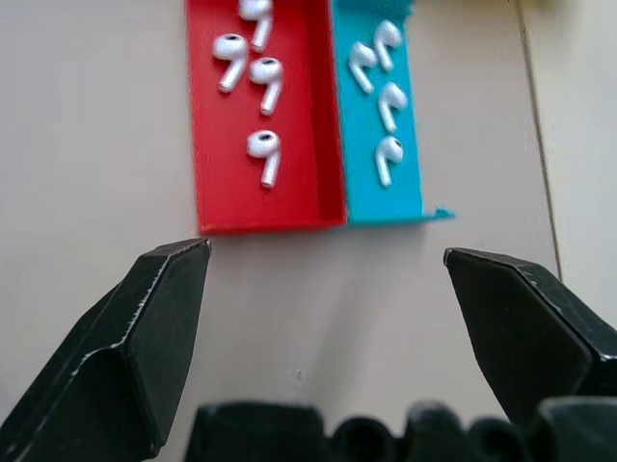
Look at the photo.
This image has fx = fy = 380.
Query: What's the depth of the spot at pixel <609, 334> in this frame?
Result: roughly 6.0 centimeters
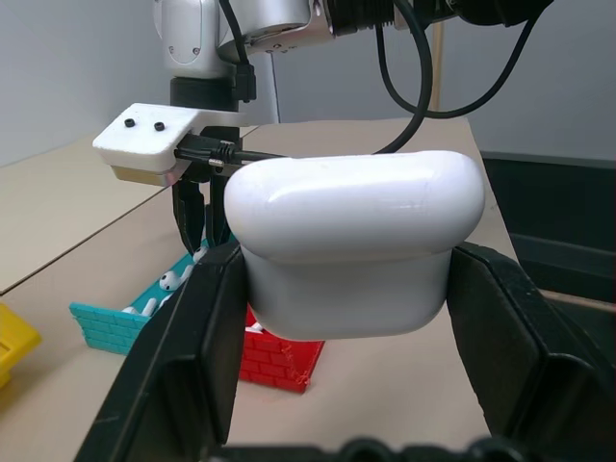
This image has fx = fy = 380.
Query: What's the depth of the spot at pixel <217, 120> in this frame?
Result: roughly 24.1 centimeters
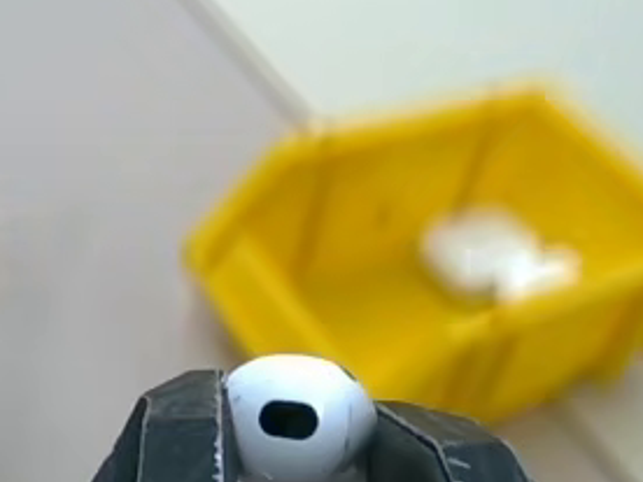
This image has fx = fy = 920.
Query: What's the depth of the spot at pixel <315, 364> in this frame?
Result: roughly 9.8 centimeters
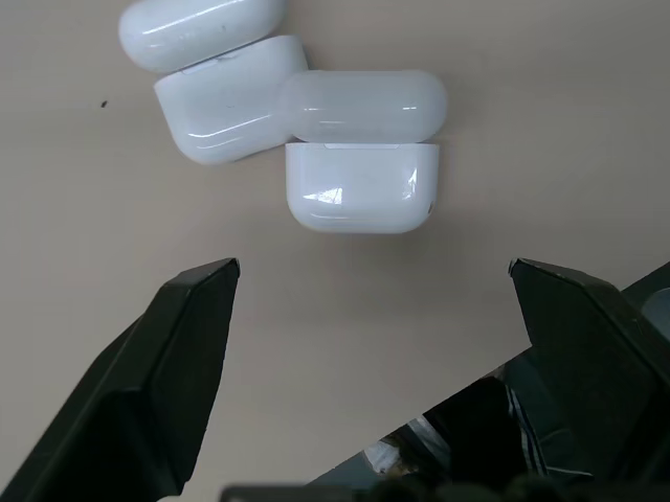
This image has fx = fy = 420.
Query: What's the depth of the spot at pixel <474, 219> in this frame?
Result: roughly 13.1 centimeters
